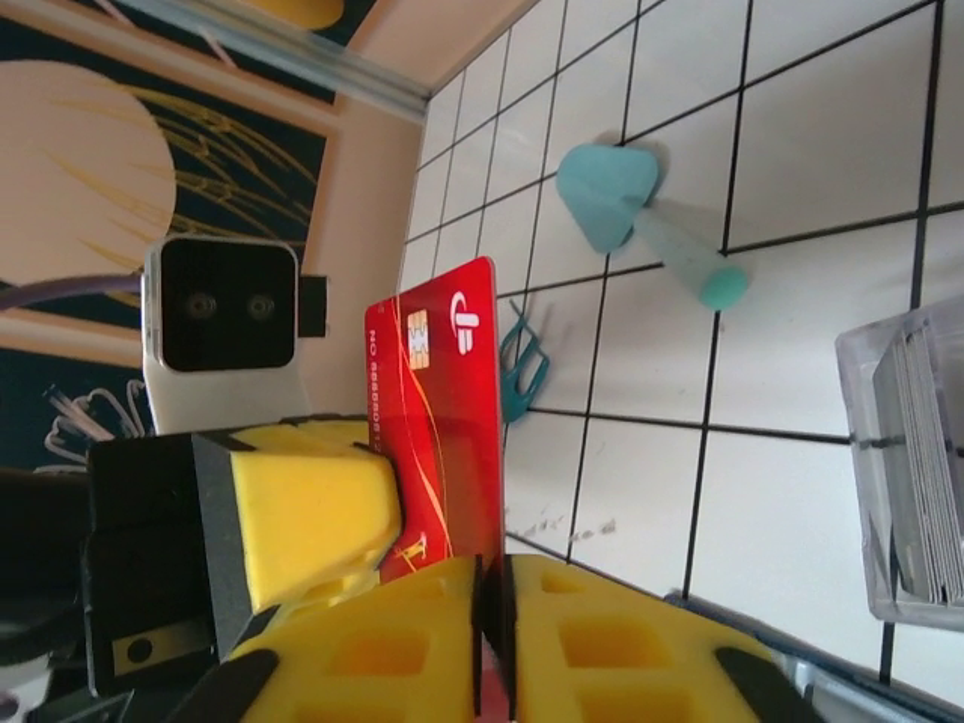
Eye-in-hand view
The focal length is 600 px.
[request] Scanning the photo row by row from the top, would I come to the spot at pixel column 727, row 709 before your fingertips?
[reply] no
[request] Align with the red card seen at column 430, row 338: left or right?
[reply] left
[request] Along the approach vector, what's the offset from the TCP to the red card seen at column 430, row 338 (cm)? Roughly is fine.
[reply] 3
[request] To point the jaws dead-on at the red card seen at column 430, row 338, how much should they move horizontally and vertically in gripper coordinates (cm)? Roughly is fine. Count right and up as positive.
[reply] (-1, 3)
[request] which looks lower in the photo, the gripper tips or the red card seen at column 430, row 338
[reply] the gripper tips
